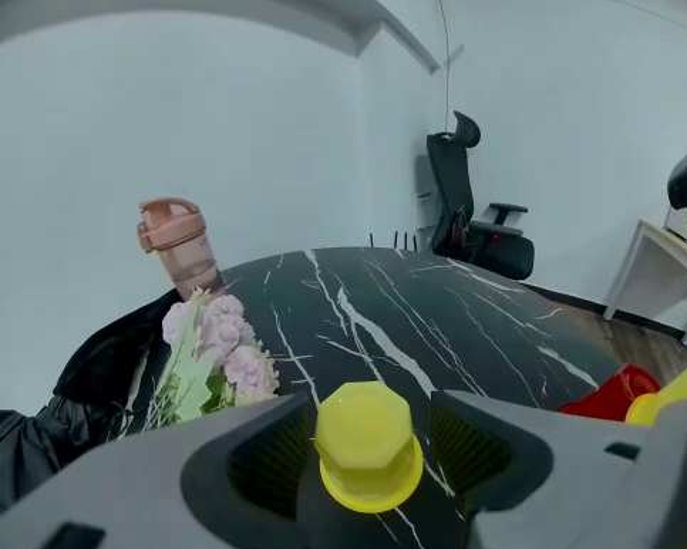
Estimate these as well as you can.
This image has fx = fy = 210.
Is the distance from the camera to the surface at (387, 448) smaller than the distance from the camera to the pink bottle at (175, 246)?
Yep.
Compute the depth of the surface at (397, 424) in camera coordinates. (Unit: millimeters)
~93 mm.
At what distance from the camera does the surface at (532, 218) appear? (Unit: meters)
~1.050 m.
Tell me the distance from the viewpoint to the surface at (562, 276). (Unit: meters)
~1.044 m.
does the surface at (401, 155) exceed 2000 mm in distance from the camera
Nope.
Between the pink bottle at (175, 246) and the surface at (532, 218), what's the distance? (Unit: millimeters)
~1661 mm.
